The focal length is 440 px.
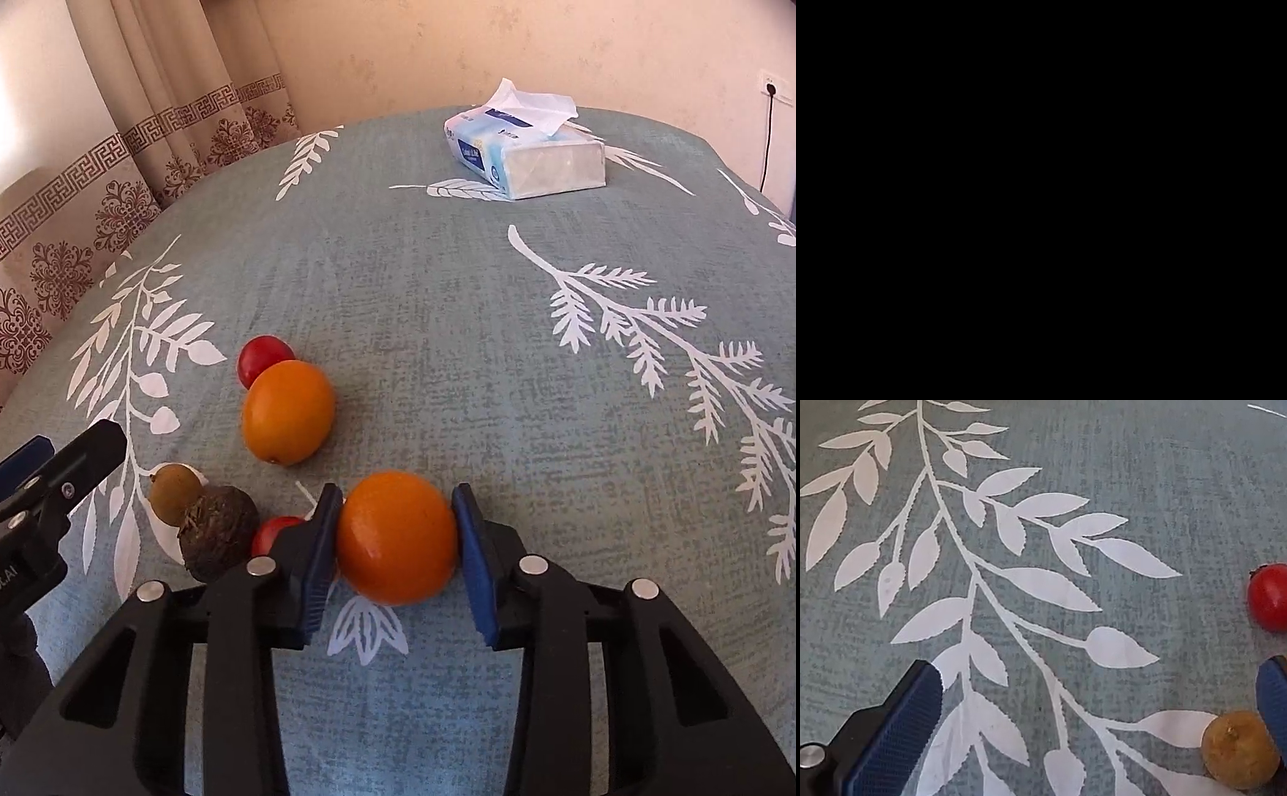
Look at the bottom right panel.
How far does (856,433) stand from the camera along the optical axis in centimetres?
25.6

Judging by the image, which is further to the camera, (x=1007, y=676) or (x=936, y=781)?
(x=1007, y=676)

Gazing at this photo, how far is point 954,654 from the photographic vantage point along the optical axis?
0.170 metres

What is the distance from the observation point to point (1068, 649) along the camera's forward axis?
17.3cm

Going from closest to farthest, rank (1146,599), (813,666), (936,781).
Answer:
(936,781), (813,666), (1146,599)

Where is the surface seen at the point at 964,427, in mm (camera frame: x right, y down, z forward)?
(-53, -107, 267)

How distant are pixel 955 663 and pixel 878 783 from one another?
0.287 feet

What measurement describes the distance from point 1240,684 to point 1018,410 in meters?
0.224

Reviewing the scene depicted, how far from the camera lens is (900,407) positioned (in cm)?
27.8

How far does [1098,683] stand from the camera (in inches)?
6.43

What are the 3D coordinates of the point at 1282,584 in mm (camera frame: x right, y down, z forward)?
(99, -4, 165)

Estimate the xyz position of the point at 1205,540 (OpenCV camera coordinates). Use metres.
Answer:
(0.081, -0.028, 0.211)

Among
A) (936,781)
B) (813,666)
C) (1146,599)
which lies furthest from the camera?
(1146,599)

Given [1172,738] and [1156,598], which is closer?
[1172,738]

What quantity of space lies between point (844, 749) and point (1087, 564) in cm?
14.3

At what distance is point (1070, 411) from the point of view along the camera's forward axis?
0.930ft

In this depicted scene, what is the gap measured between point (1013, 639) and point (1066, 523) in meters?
0.072

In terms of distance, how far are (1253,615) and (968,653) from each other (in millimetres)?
120

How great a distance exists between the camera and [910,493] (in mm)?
227

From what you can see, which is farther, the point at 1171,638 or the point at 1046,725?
the point at 1171,638

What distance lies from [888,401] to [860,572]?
0.159m

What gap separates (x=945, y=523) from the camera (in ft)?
0.708

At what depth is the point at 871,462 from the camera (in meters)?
0.238
